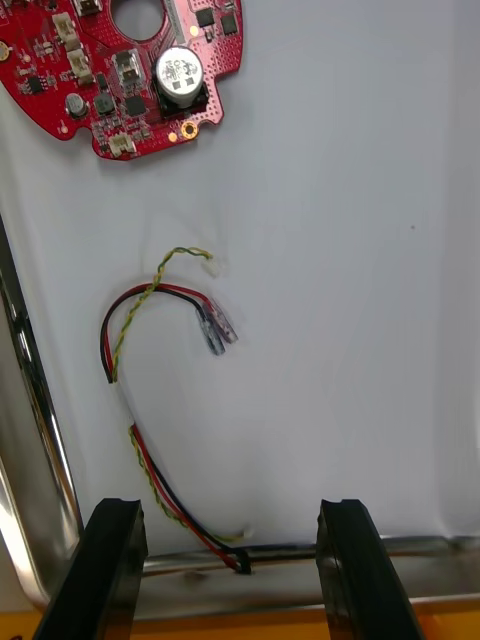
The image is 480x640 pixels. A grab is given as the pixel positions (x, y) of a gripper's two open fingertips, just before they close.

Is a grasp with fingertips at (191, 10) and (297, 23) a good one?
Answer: No

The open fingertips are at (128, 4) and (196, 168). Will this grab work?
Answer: Yes

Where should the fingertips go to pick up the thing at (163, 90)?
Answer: [[126, 76], [233, 95]]

